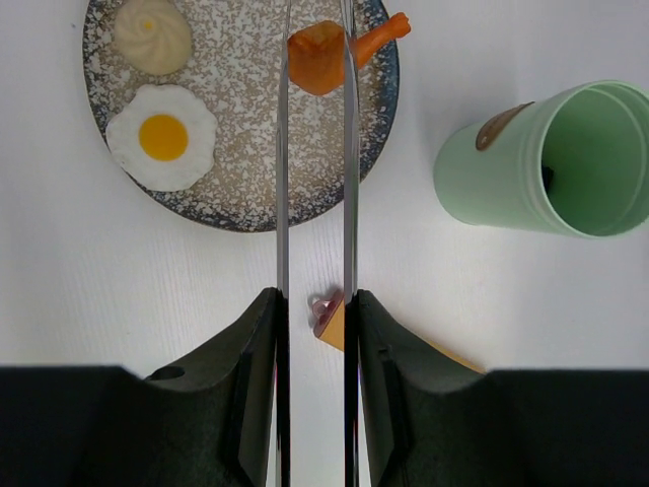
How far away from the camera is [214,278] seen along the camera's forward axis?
1.244ft

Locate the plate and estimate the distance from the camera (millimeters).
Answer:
(255,208), 367 millimeters

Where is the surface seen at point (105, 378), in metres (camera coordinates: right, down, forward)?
(-0.019, 0.011, 0.034)

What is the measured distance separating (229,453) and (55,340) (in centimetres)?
38.7

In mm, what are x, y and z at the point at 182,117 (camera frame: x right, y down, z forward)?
(-125, -113, 342)

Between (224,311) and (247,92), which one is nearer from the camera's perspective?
(247,92)

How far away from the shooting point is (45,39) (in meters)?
0.329

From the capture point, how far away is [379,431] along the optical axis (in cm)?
7.6

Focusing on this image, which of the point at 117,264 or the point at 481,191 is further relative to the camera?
the point at 117,264

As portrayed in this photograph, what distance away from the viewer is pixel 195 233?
0.371m

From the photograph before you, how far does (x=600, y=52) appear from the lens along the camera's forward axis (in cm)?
41.4

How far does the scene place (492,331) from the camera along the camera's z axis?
0.435 m

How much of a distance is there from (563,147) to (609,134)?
0.045 m

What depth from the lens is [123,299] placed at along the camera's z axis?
1.208ft

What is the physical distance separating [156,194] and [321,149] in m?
0.154

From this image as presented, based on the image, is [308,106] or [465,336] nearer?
[308,106]

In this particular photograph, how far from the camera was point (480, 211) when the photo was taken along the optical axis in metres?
0.351

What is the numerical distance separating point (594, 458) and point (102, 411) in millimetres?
39
